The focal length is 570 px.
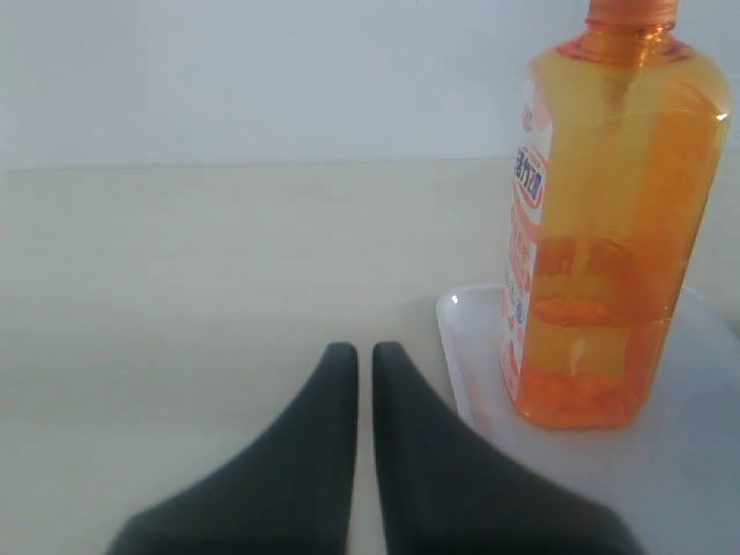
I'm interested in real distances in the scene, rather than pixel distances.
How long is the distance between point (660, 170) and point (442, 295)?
0.216 meters

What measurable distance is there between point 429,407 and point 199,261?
41.1 centimetres

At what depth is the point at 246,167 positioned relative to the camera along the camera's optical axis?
2.069 ft

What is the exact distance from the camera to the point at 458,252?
0.473m

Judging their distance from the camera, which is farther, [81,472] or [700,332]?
[700,332]

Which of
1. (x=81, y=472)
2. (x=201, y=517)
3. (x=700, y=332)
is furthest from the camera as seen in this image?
(x=700, y=332)

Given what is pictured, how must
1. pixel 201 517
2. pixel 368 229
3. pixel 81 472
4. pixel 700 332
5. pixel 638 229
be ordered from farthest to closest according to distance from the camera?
1. pixel 368 229
2. pixel 700 332
3. pixel 81 472
4. pixel 638 229
5. pixel 201 517

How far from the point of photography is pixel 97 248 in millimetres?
495

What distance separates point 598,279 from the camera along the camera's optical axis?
259 mm

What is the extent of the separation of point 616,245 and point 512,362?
0.097 m

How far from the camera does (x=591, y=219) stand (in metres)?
0.241

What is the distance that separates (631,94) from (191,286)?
13.34 inches

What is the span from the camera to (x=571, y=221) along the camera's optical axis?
0.799 ft

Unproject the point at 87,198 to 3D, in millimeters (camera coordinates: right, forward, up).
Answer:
(-281, 577, 53)

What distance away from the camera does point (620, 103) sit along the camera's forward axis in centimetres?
21.5

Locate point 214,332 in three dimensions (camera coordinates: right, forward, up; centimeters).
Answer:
(-10.6, 39.6, -5.6)

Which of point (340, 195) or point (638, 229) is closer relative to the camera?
point (638, 229)

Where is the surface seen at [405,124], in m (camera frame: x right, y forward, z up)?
(0.041, 0.617, 0.138)

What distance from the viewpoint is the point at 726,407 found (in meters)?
0.324

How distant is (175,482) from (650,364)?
0.251m

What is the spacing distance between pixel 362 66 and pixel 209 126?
0.178 m

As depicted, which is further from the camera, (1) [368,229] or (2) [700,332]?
(1) [368,229]

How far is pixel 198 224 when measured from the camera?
524 millimetres
